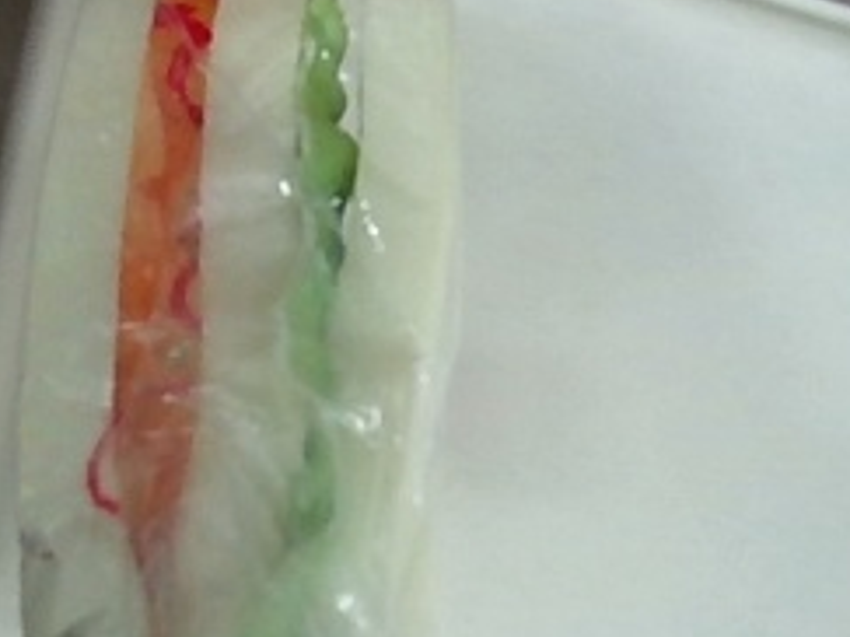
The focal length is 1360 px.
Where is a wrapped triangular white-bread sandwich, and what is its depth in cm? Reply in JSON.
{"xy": [239, 358], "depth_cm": 14.4}
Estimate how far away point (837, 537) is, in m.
0.277
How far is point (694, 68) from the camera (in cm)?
25.1
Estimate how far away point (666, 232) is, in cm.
25.8
